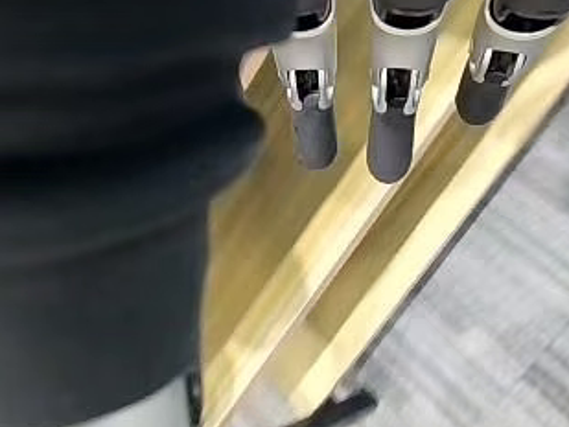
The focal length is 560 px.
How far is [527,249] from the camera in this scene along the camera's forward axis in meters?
0.538

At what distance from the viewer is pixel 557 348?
51.8 cm

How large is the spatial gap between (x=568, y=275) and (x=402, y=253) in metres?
0.174

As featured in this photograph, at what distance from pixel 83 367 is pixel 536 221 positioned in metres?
0.552

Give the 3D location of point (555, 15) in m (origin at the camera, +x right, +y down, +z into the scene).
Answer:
(0.059, -0.043, 0.113)

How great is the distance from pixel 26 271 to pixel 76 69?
0.057ft

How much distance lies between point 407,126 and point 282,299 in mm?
199

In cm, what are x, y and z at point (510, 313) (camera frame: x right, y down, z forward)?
(23.0, 10.3, 54.3)

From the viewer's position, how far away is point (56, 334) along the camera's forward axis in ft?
0.170

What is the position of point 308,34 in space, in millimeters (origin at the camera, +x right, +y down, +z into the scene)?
(6, -42, 127)

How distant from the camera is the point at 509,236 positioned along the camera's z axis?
1.799ft

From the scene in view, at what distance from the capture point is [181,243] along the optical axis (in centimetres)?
5.9

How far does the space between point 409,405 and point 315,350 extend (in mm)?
144

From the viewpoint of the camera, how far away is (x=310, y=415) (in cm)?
54.3

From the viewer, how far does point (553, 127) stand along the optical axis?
20.83 inches

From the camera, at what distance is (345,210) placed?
33.1 centimetres

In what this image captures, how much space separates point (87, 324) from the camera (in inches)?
2.09
